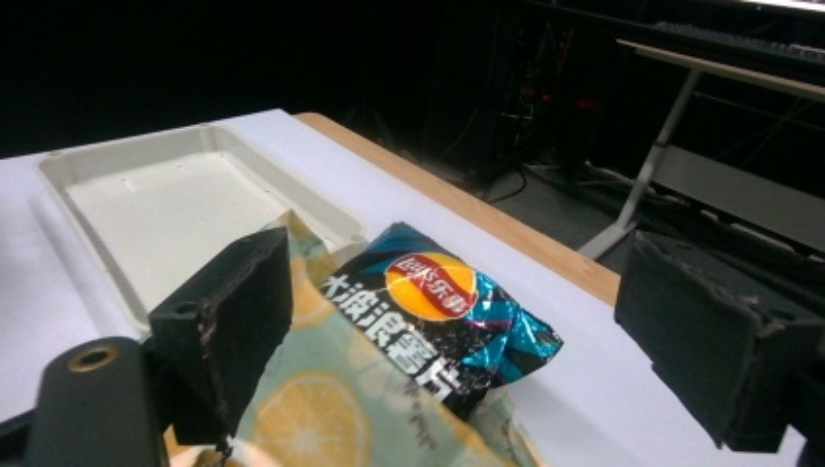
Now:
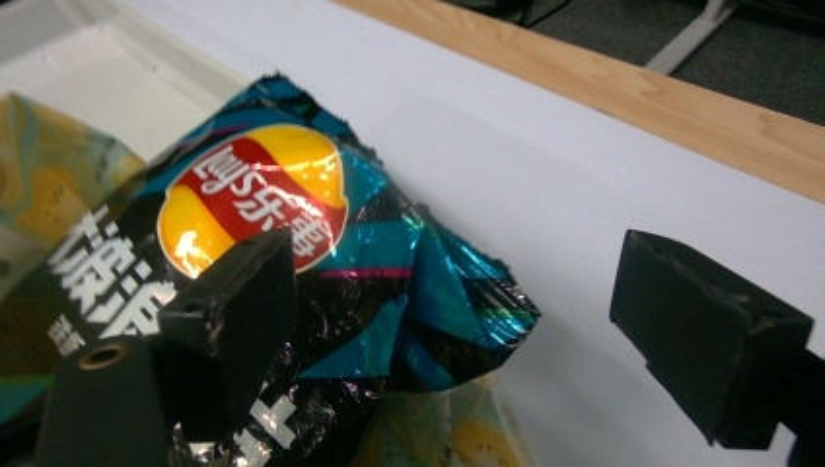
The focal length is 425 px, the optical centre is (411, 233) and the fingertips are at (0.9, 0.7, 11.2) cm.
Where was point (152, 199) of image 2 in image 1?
[377, 275]
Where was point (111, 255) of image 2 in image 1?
[365, 297]
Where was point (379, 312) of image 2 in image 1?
[494, 339]
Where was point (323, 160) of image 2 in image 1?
[465, 272]
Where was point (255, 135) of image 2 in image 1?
[426, 255]
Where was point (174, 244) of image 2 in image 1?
[400, 297]
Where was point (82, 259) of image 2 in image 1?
[348, 297]
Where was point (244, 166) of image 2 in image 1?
[427, 268]
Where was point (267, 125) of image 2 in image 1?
[428, 251]
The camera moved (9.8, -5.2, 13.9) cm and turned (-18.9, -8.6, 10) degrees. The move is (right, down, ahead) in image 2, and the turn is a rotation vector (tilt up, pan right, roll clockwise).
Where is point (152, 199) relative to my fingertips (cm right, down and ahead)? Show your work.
Match in image 1: (377, 275)
Lens distortion: small
Corrected for the turn = (377, 275) rotated by (18.9, 8.6, -10) degrees = (437, 133)
Shift in x = 437 − 152 = 285 px
Pixels from centre = 437 − 411 = 26 px
Depth = (focal length × move right − pixels from centre × move ahead) / shift = (425 × 9.8 − 26 × 13.9) / 285 = (4165 − 361.4) / 285 = 3803.6 / 285 = 13.3 cm
Right of the camera = (x − centre x) × depth / focal length = (152 − 411) × 13.3 / 425 = -8.1 cm
Down from the camera = (y − centre y) × depth / focal length = (199 − 233) × 13.3 / 425 = -1.1 cm
From the fingertips = (right, down, depth) − fingertips = (-8.1, -1.1, 13.3) − (0.9, 0.7, 11.2) = (-9.0, -1.8, 2.1) cm
If I closed now, would that point be between the fingertips? no
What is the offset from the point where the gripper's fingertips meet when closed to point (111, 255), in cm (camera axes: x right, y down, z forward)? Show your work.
Match in image 1: (365, 297)
Lens distortion: small
Corrected for the turn = (365, 297) rotated by (18.9, 8.6, -10) degrees = (429, 157)
Shift in x = 429 − 111 = 318 px
Pixels from centre = 429 − 411 = 18 px
Depth = (focal length × move right − pixels from centre × move ahead) / shift = (425 × 9.8 − 18 × 13.9) / 318 = (4165 − 250.2) / 318 = 3914.8 / 318 = 12.3 cm
Right of the camera = (x − centre x) × depth / focal length = (111 − 411) × 12.3 / 425 = -8.7 cm
Down from the camera = (y − centre y) × depth / focal length = (255 − 233) × 12.3 / 425 = 0.6 cm
From the fingertips = (right, down, depth) − fingertips = (-8.7, 0.6, 12.3) − (0.9, 0.7, 11.2) = (-9.6, -0.1, 1.1) cm
If I closed now, would that point be between the fingertips? no
